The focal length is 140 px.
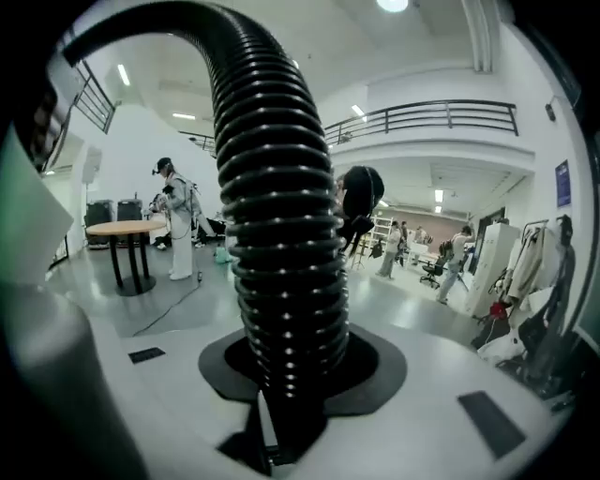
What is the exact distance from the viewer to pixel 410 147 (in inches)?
74.84

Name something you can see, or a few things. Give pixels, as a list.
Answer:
- hose [281, 234]

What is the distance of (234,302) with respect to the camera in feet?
4.632

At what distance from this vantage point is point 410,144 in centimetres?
188.8

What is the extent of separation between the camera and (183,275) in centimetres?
157.7

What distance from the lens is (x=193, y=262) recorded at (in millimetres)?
2120

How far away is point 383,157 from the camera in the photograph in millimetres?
2319

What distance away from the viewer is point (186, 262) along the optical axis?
62.63 inches
